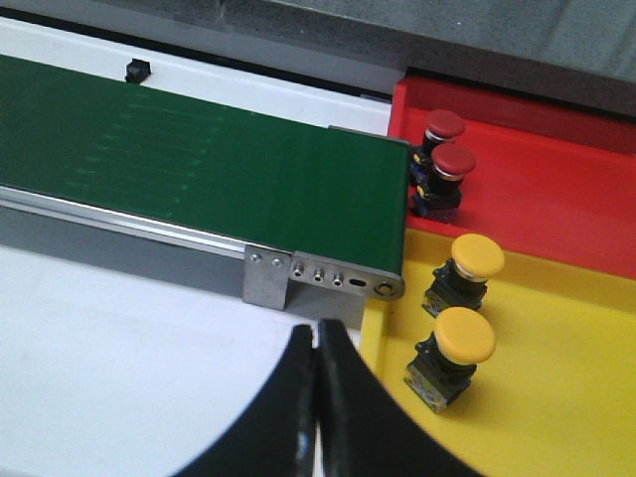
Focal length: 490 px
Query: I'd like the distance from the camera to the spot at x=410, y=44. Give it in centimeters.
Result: 54.0 cm
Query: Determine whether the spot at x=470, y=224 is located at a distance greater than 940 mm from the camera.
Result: nope
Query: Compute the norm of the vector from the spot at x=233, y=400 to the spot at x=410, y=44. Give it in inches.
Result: 16.2 in
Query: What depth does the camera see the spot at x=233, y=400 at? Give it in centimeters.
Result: 33.3 cm
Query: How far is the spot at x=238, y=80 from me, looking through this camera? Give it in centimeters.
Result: 60.0 cm
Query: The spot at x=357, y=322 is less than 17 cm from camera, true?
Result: nope
